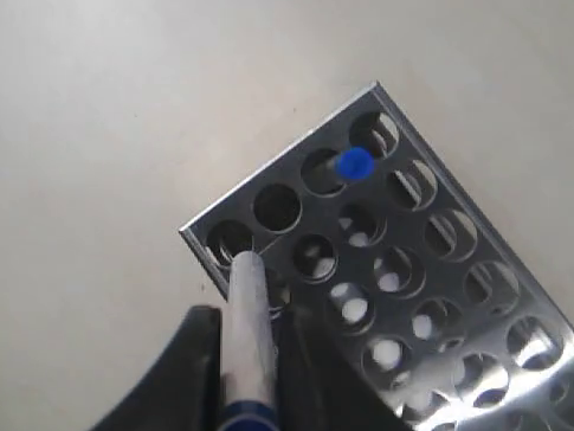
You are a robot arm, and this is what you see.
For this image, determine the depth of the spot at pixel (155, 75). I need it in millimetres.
about 346 millimetres
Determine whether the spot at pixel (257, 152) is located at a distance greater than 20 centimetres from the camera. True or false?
true
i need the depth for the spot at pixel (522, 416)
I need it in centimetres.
about 24.2 centimetres
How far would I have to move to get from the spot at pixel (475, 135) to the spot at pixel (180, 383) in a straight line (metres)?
about 0.280 metres
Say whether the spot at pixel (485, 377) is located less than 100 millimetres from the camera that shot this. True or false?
false
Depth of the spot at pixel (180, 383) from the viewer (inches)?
about 3.4 inches
